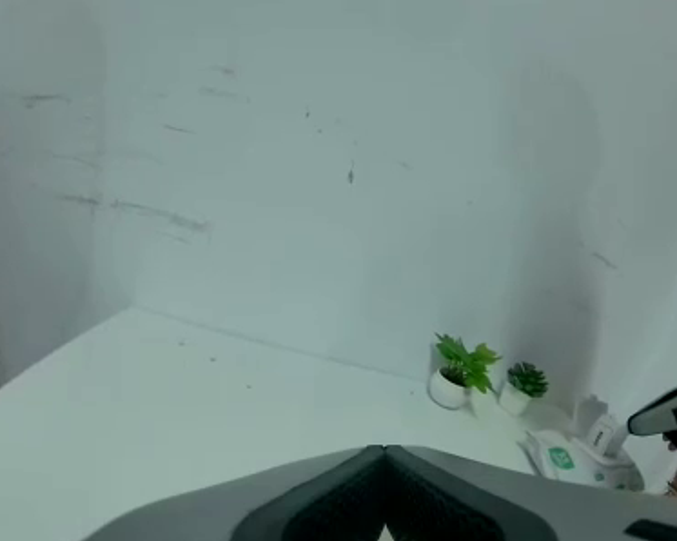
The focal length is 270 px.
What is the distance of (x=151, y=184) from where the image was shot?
339mm

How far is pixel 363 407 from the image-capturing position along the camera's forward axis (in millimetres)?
295

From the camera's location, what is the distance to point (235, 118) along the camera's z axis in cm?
33.0

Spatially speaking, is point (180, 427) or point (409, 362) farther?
point (409, 362)

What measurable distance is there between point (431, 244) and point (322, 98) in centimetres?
23.5

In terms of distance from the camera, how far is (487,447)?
0.262 metres

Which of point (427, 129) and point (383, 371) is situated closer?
point (427, 129)

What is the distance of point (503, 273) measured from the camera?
0.367 meters

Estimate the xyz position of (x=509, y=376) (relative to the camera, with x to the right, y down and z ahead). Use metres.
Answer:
(0.268, 0.163, 0.360)

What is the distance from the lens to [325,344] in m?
0.379

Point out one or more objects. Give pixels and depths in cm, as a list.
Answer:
- pack [576, 462]: 19.0 cm

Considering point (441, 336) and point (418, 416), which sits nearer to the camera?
point (418, 416)

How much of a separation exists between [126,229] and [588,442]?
67.1cm

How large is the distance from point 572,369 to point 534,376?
0.170 m

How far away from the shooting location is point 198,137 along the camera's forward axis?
1.090 feet

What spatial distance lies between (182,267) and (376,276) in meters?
0.264

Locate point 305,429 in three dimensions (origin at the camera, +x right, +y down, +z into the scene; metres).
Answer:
(-0.035, 0.153, 0.240)

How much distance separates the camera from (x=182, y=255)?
0.355 metres
